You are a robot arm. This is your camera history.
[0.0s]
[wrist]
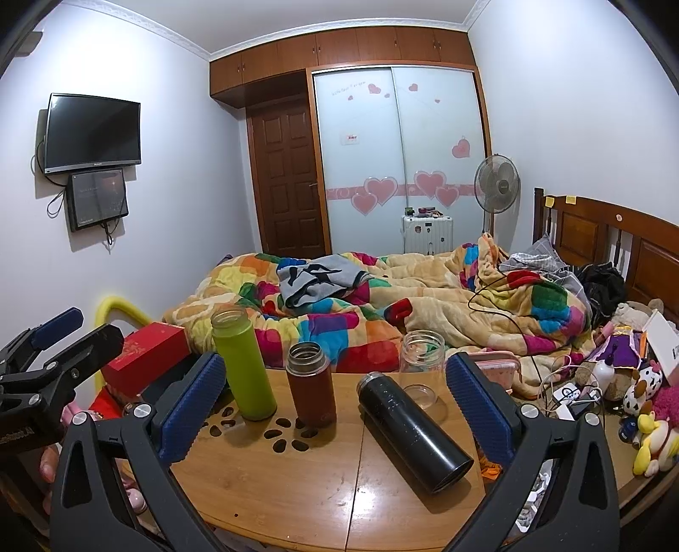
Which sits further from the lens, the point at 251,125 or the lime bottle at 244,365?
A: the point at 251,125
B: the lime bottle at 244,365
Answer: A
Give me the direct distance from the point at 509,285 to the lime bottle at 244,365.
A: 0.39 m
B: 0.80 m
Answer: B
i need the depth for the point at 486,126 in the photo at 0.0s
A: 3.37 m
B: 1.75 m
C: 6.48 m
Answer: B
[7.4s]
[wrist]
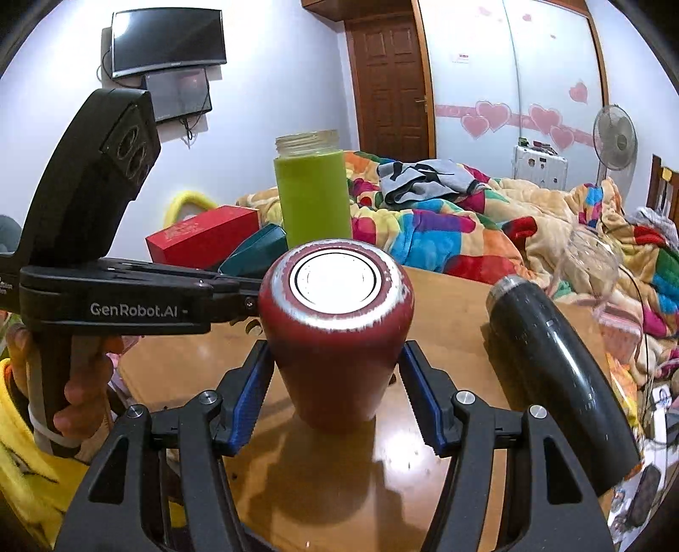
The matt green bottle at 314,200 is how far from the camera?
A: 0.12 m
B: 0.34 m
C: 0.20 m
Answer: C
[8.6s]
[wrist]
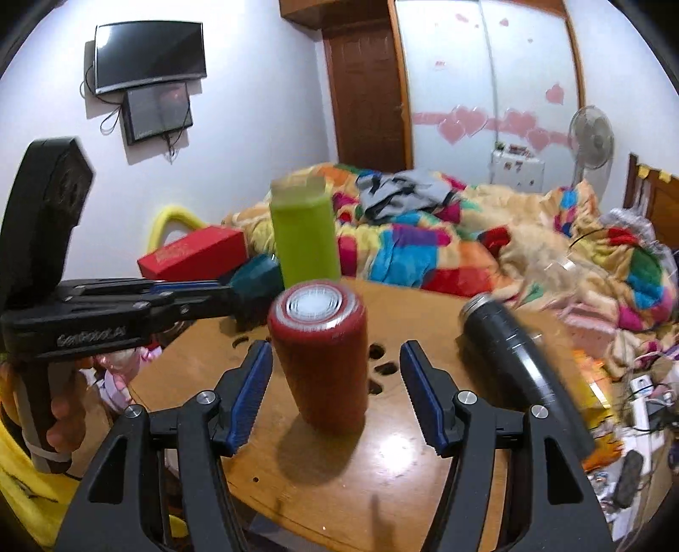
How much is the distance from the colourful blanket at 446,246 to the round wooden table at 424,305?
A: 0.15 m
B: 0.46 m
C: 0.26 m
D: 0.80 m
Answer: C
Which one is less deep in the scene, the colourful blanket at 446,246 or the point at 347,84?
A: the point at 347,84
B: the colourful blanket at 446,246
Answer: B
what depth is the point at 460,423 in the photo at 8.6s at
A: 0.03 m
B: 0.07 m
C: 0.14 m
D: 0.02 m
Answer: B
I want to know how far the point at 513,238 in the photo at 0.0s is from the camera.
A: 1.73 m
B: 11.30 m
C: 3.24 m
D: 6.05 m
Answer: A
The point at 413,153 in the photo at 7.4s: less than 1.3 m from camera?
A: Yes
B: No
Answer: B
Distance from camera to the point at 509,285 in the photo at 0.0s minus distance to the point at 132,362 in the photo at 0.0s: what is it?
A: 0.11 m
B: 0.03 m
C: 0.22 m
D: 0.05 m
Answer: C
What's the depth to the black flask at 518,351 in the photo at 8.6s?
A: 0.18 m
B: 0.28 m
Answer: A
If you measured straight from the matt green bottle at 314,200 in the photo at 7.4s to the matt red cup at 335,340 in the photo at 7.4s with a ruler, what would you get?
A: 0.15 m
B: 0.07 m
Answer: A
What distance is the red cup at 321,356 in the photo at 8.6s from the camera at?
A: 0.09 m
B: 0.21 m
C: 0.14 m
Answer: C
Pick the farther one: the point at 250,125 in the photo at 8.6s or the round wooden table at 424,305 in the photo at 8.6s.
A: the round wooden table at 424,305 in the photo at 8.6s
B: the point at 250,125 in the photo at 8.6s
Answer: B
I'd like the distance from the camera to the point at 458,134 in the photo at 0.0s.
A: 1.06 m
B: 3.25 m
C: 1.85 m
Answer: C
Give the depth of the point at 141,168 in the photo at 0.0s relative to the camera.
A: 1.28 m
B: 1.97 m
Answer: A
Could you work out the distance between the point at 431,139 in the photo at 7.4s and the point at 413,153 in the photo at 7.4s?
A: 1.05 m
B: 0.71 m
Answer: B
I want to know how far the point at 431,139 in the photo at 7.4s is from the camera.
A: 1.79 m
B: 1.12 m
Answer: A
